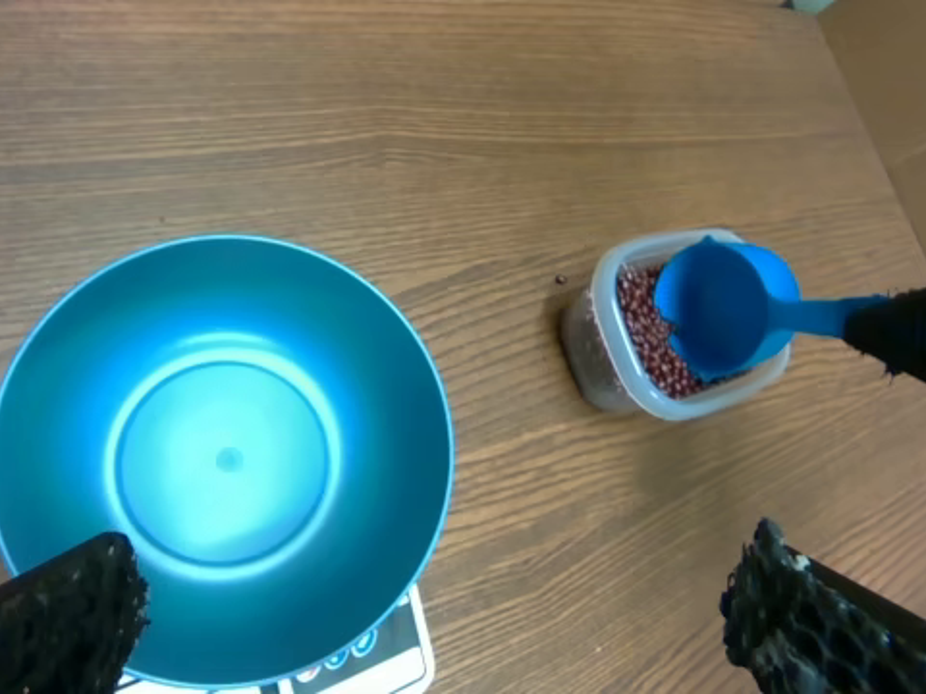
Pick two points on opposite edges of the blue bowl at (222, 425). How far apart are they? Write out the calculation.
Real size ≈ 16.6 cm
Edges: (54, 308), (395, 604)
Size in pixels = √((395 - 54)² + (604 - 308)²) = 452 px
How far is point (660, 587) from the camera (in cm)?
42.7
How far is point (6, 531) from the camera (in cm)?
19.6
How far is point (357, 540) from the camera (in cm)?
28.6
